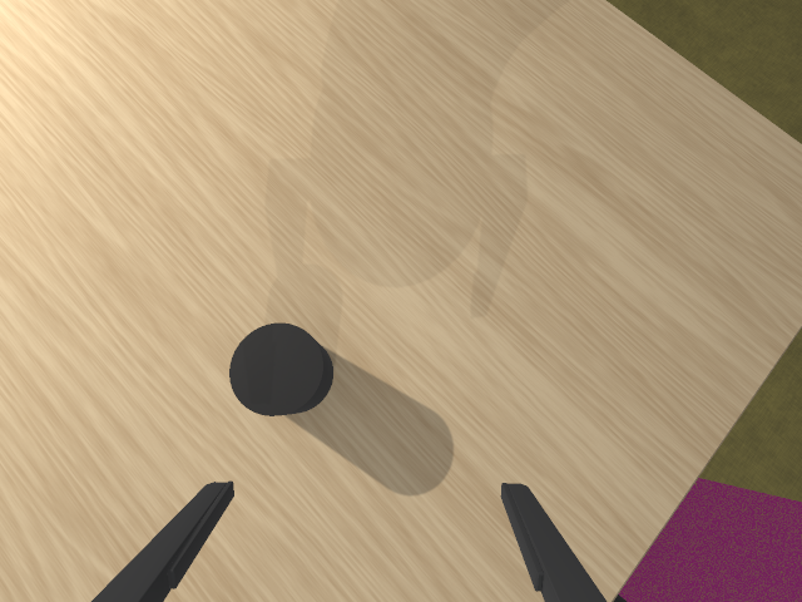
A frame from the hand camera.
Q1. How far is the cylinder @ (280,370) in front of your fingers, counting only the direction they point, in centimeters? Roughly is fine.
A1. 4 cm

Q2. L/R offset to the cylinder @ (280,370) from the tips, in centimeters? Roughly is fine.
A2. left: 4 cm

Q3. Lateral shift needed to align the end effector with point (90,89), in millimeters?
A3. left: 166 mm

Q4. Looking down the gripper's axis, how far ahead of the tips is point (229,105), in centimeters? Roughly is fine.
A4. 13 cm

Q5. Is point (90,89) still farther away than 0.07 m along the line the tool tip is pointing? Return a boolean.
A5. true

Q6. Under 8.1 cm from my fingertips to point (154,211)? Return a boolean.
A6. false

